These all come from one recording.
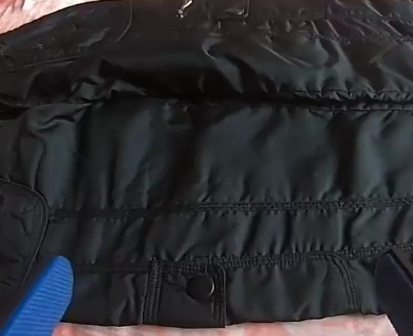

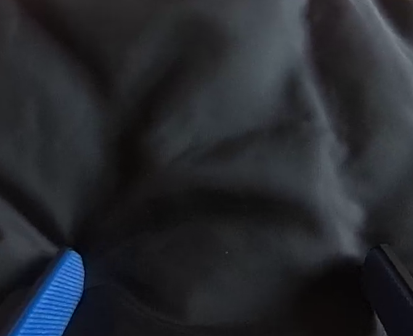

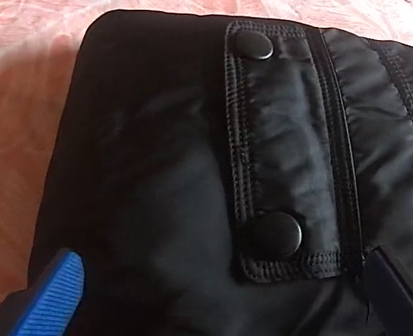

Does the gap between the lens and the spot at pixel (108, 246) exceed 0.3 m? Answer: no
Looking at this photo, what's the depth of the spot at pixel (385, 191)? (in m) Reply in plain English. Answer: It's roughly 0.125 m from the lens.
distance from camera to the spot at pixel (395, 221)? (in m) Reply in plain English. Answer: Approximately 0.122 m.
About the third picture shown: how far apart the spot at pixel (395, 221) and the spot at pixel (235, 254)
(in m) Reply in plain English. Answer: Roughly 0.059 m in a straight line.
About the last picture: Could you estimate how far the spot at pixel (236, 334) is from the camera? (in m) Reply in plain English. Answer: 0.111 m from the camera.
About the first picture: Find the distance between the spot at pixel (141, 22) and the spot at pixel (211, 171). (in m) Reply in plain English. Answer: They're about 0.241 m apart.
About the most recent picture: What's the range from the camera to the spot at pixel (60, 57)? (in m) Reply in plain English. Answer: Depth: 0.251 m.
